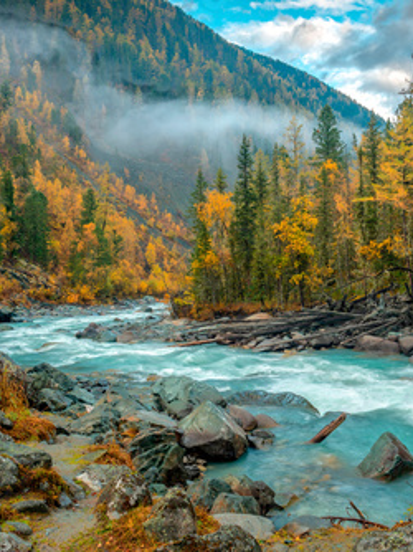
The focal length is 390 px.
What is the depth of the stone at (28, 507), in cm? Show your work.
Edges: (11, 506), (48, 506)
Real size ≈ 37.1 cm
Size in the image = 48 - 11 = 37 px
Distance = focal length · real size / size in the image = 390 · 37.1 / 37 = 391.1 cm
